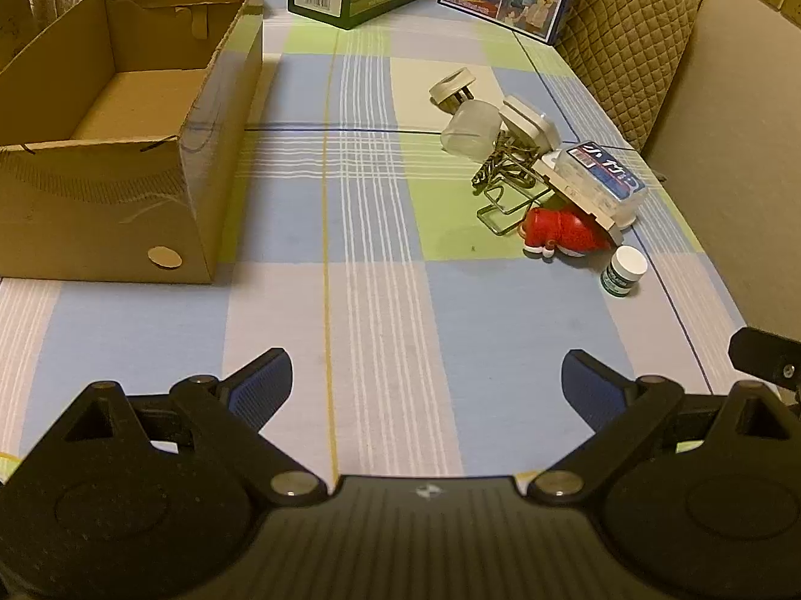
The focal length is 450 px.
To hold on to the red toy for as long as possible while panning, which way should the camera go, left or right?
(A) left (B) right
Answer:
B
Which way should the cardboard box at pixel (x=97, y=155) slide to get farther from the centre of the photo, right or left?
(A) right (B) left
Answer:
B
Which half of the photo should I crop off to keep the red toy, right or left?
(A) right (B) left
Answer:
B
